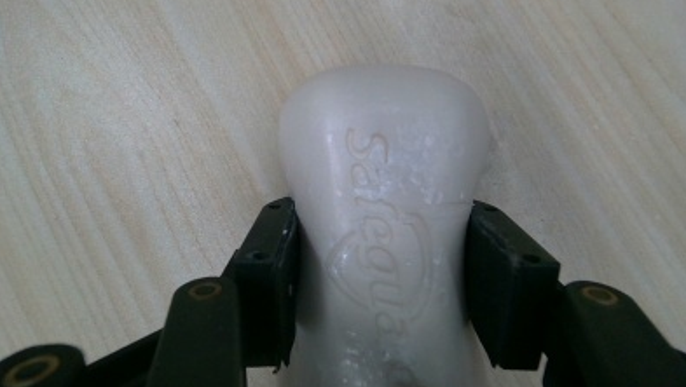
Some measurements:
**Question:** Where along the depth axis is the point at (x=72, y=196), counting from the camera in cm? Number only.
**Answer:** 11.1

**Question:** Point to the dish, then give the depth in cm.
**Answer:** no dish in view

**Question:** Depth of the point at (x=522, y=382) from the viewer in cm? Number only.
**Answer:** 9.6

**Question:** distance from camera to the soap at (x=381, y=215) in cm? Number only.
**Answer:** 7.0

